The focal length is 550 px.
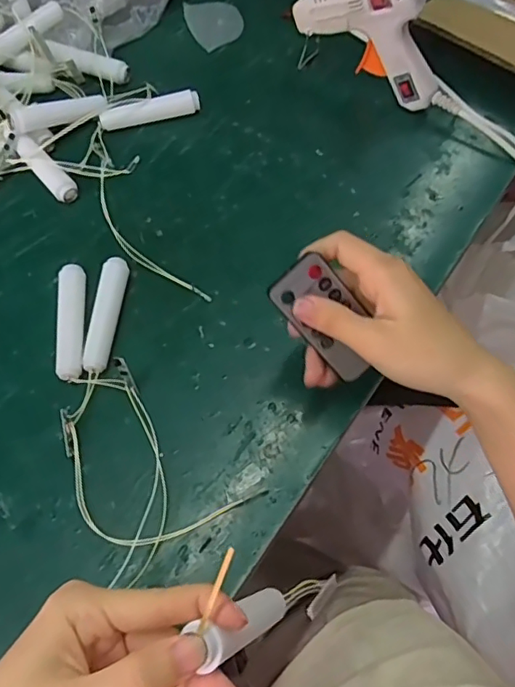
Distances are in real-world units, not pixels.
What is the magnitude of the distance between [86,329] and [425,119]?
35.4 cm

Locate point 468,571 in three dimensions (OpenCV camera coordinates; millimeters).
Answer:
(230, 249, 598)

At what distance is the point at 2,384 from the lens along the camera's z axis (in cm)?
39.0

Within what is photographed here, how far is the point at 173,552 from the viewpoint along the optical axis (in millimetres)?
331

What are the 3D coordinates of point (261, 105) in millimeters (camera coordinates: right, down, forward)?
(3, -222, 512)

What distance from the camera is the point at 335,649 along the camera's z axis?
50.9 cm

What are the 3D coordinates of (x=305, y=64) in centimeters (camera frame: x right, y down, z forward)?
(4.6, -27.0, 53.2)

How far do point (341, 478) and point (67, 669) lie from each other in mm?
629

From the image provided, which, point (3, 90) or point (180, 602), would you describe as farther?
point (3, 90)

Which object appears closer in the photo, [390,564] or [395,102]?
[395,102]

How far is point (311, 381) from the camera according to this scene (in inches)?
13.36

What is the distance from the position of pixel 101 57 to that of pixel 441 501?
595 millimetres

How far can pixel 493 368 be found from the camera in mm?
298

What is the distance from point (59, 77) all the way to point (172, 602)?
489 millimetres

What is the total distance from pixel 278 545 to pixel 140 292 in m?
0.33

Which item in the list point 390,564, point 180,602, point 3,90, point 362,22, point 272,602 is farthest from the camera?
point 390,564

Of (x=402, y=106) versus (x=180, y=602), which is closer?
(x=180, y=602)

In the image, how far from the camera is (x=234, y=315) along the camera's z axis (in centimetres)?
40.9

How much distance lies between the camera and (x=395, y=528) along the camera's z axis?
788 mm

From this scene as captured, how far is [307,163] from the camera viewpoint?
47.8 cm

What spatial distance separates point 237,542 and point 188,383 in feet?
0.37

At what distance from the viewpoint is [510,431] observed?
0.30 meters

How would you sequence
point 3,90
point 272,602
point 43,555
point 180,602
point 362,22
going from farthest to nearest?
point 3,90 > point 362,22 > point 43,555 > point 272,602 > point 180,602
